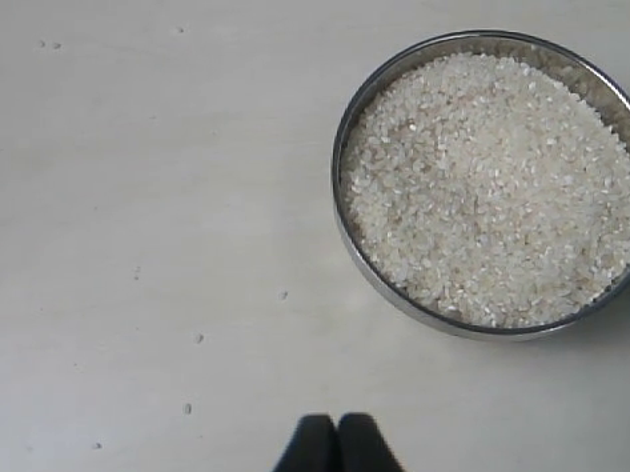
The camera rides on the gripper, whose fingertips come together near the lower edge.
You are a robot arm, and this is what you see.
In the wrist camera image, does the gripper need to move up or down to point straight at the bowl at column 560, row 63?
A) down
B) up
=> B
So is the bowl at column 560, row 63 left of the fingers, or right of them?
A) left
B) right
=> B
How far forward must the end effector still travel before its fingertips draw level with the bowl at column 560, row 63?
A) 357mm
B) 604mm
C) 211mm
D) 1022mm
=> C
